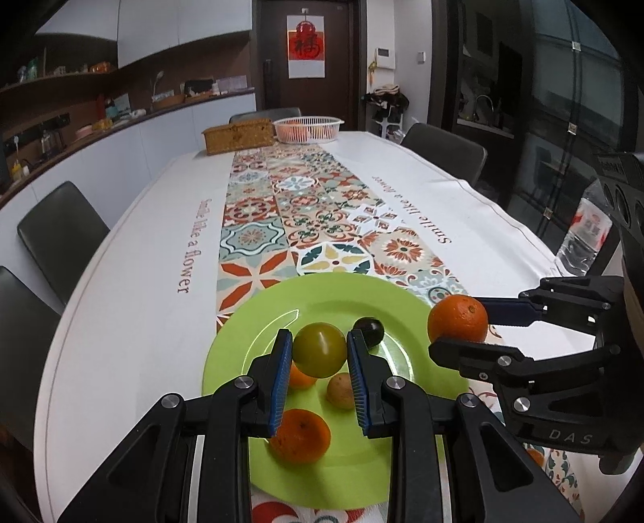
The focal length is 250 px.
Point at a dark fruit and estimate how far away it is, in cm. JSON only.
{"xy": [372, 329], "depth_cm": 20.1}
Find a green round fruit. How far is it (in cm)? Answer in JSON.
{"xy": [318, 344], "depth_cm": 11.0}
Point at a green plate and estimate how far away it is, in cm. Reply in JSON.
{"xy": [349, 476], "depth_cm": 12.2}
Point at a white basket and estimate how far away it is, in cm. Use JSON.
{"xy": [302, 129], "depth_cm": 77.0}
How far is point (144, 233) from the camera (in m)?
0.381
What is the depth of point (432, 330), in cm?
12.8
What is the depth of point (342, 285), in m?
0.250
